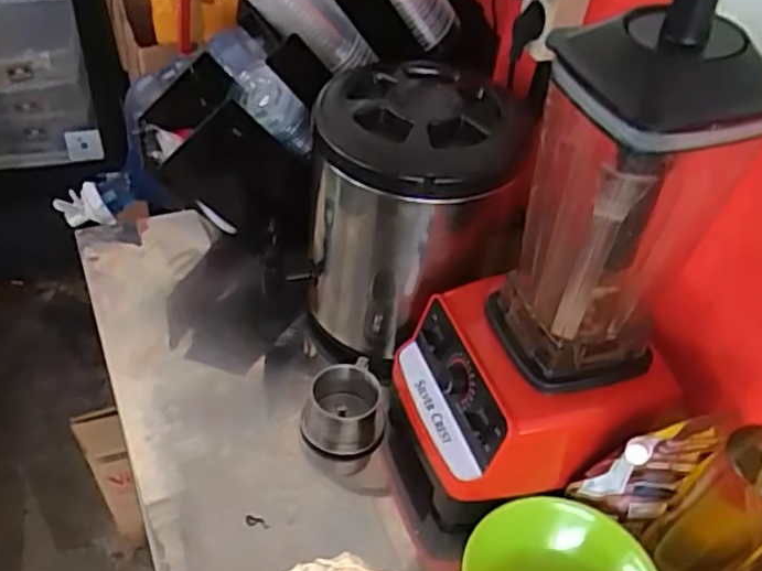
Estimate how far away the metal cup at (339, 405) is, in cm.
77.0
